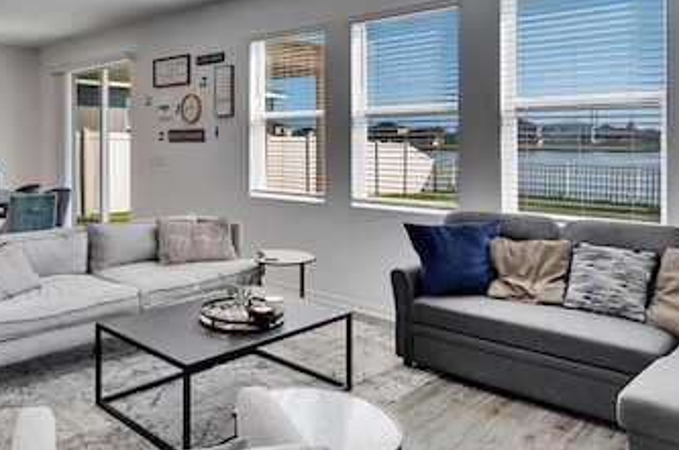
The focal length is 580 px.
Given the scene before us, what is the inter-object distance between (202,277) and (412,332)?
1.33 metres

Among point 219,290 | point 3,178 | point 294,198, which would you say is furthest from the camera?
point 3,178

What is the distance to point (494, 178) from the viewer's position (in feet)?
13.4

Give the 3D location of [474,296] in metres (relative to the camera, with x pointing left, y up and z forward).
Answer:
(-0.72, -0.38, 3.62)

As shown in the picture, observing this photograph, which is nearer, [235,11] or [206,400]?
[206,400]

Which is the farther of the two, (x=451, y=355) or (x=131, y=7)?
(x=131, y=7)

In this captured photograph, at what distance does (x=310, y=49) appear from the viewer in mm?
4841

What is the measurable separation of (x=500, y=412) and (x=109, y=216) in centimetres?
555

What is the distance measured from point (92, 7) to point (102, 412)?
4.23m

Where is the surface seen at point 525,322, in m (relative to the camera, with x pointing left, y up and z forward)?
(-0.87, -0.46, 3.23)

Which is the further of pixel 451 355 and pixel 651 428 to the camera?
pixel 451 355

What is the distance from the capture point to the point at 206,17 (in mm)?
5429

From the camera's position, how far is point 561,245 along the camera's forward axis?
3580 millimetres

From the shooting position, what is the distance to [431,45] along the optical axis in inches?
168

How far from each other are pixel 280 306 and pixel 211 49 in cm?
332

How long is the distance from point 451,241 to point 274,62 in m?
2.48

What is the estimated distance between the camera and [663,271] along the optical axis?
3275 mm

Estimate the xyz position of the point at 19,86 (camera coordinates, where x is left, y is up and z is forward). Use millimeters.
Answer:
(4585, 1966, 7462)

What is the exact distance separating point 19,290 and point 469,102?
10.1 feet

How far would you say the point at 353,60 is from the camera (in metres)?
4.58

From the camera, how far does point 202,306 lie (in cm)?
308

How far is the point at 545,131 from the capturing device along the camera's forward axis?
12.9ft

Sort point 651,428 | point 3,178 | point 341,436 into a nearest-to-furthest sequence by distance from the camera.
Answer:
point 341,436, point 651,428, point 3,178
